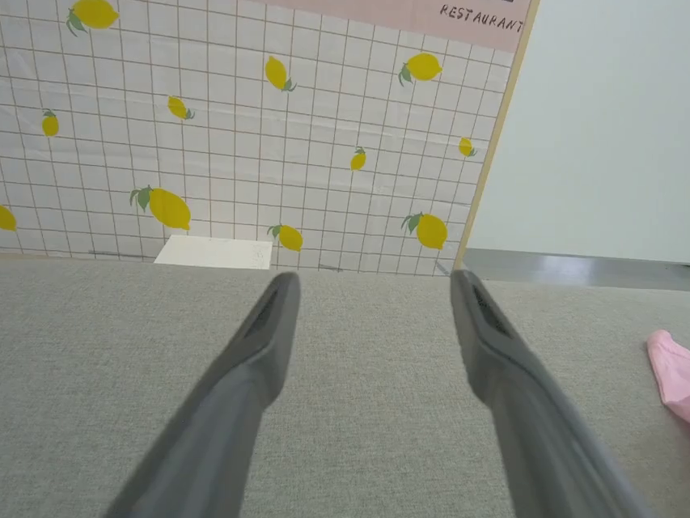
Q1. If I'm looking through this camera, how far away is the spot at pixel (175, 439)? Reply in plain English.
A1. In camera coordinates, the spot at pixel (175, 439) has a depth of 65 mm.

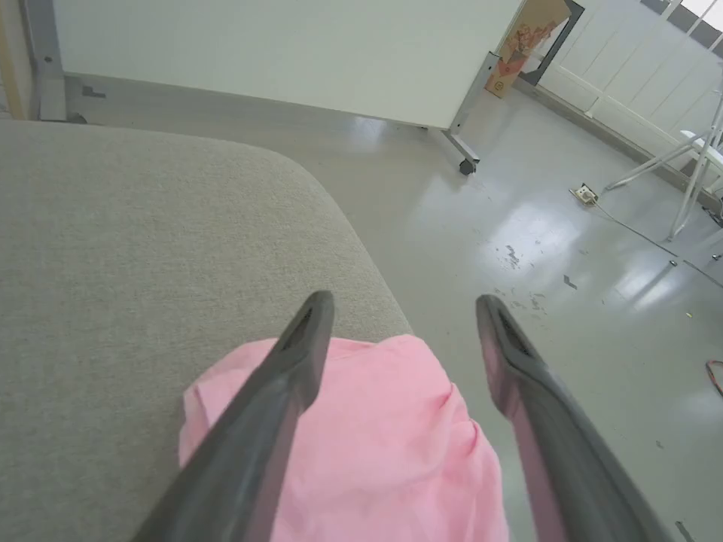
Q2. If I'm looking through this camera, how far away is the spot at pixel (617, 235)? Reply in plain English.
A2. In camera coordinates, the spot at pixel (617, 235) has a depth of 1715 mm.

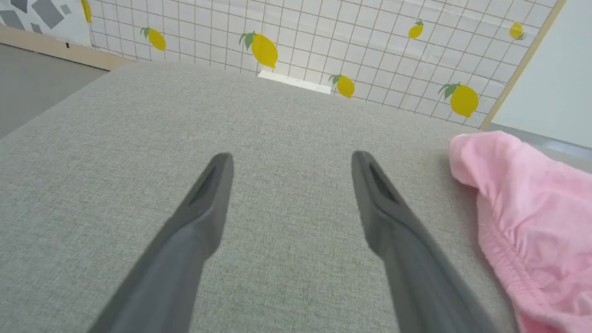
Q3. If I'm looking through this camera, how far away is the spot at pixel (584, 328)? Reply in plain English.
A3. In camera coordinates, the spot at pixel (584, 328) has a depth of 188 mm.

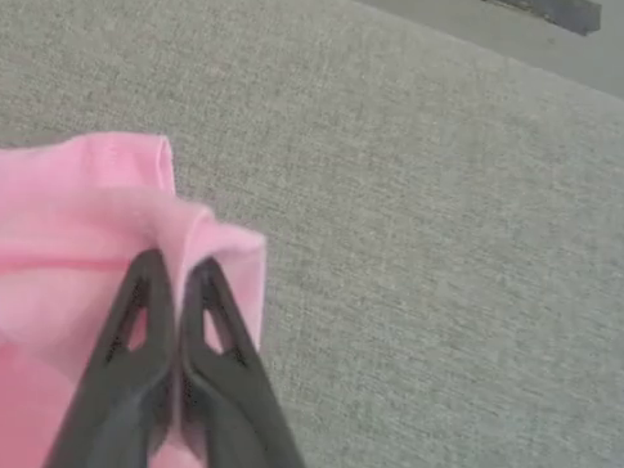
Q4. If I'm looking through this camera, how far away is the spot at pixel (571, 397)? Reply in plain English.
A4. In camera coordinates, the spot at pixel (571, 397) has a depth of 183 mm.

